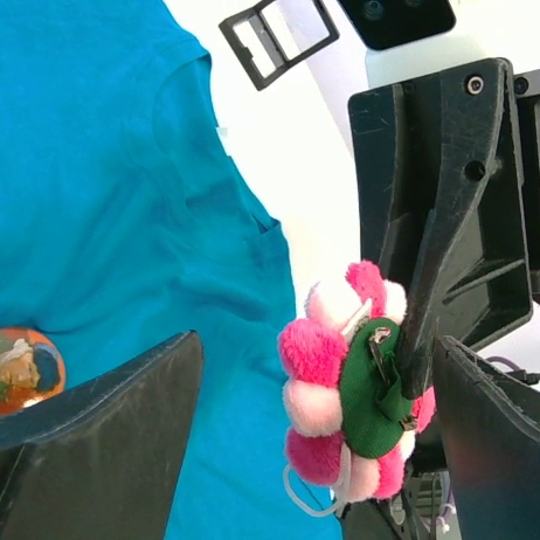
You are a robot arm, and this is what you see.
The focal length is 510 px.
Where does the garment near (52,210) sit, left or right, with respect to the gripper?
left
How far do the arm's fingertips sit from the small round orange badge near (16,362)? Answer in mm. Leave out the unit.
163
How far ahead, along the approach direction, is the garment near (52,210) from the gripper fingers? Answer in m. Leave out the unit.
0.118
